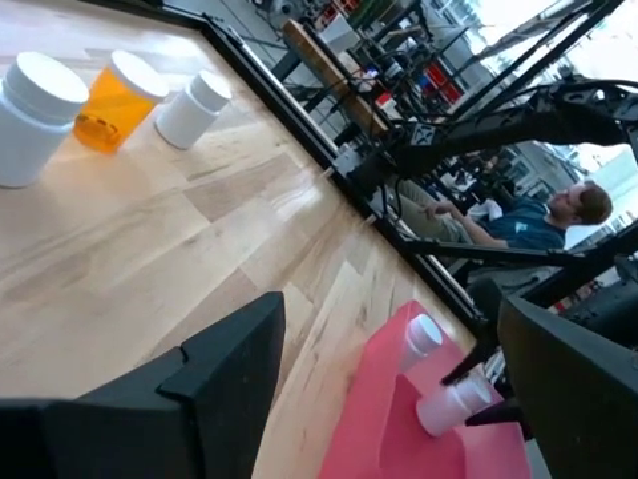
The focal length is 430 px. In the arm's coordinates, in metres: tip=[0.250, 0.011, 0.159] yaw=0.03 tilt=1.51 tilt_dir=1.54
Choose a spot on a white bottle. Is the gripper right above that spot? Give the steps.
White bottle: at (17, 131)
Where the gripper would land: below the picture
Error right in the picture: about -0.148 m
Error up in the picture: about 0.138 m
Picture right, in the arm's axes = (cos(yaw), sin(yaw)) = (cos(0.03), sin(0.03)) = (1.000, 0.030)
Picture up, in the arm's axes = (-sin(yaw), cos(yaw)) = (-0.030, 1.000)
Move = error right * picture right + error up * picture up = -0.148 * (1.000, 0.030) + 0.138 * (-0.030, 1.000) = (-0.152, 0.134) m
New position = tip + move = (0.250, 0.011) + (-0.152, 0.134) = (0.098, 0.145) m
Distance to move = sqrt((-0.152)^2 + 0.134^2) = 0.203 m
Lined up (within 0.02 m)? 0.203 >= 0.02, so no
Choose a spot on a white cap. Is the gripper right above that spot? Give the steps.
White cap: at (133, 71)
Where the gripper would land: below the picture
Error right in the picture: about -0.154 m
Error up in the picture: about 0.242 m
Picture right, in the arm's axes = (cos(yaw), sin(yaw)) = (cos(0.03), sin(0.03)) = (1.000, 0.030)
Picture up, in the arm's axes = (-sin(yaw), cos(yaw)) = (-0.030, 1.000)
Move = error right * picture right + error up * picture up = -0.154 * (1.000, 0.030) + 0.242 * (-0.030, 1.000) = (-0.161, 0.237) m
New position = tip + move = (0.250, 0.011) + (-0.161, 0.237) = (0.089, 0.248) m
Distance to move = sqrt((-0.161)^2 + 0.237^2) = 0.287 m
Lined up (within 0.02 m)? 0.287 >= 0.02, so no
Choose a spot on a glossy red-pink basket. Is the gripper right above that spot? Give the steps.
Glossy red-pink basket: at (363, 447)
Where the gripper would land: below the picture
Error right in the picture: about 0.113 m
Error up in the picture: about 0.097 m
Picture right, in the arm's axes = (cos(yaw), sin(yaw)) = (cos(0.03), sin(0.03)) = (1.000, 0.030)
Picture up, in the arm's axes = (-sin(yaw), cos(yaw)) = (-0.030, 1.000)
Move = error right * picture right + error up * picture up = 0.113 * (1.000, 0.030) + 0.097 * (-0.030, 1.000) = (0.110, 0.100) m
New position = tip + move = (0.250, 0.011) + (0.110, 0.100) = (0.360, 0.111) m
Distance to move = sqrt(0.110^2 + 0.100^2) = 0.149 m
Lined up (within 0.02 m)? 0.149 >= 0.02, so no
